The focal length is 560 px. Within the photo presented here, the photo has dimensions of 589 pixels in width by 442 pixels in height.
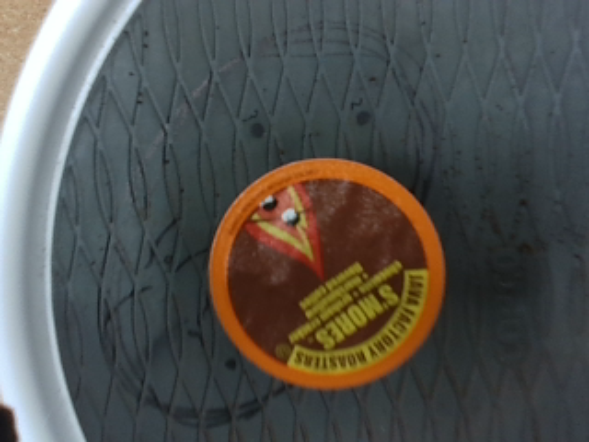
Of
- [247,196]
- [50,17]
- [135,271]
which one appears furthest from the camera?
[135,271]

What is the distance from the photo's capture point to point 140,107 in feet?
0.527

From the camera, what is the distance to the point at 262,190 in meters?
0.119

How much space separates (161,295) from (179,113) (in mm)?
54

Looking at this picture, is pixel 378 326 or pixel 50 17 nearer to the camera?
pixel 378 326

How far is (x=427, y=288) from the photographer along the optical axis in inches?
4.76

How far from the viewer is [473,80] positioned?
156 mm

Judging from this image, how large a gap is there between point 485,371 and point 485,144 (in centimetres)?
6.7

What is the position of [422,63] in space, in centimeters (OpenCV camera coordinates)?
(3.3, -4.3, 15.6)

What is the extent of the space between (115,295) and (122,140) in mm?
46

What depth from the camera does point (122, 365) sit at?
17.3 cm

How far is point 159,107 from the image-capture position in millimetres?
161

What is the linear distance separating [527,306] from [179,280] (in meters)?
0.103

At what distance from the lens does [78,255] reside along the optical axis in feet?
0.551

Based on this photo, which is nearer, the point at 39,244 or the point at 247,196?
the point at 247,196

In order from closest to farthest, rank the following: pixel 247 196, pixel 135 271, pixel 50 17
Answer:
pixel 247 196 → pixel 50 17 → pixel 135 271

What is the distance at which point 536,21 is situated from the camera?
0.504 feet

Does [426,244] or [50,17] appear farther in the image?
[50,17]

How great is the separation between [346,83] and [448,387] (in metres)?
0.095

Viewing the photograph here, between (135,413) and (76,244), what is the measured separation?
5.5cm

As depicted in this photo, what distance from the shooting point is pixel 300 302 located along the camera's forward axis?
0.400ft

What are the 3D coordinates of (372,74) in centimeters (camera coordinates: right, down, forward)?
(1.9, -4.1, 15.7)

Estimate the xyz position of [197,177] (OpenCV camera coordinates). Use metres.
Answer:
(-0.031, -0.012, 0.163)
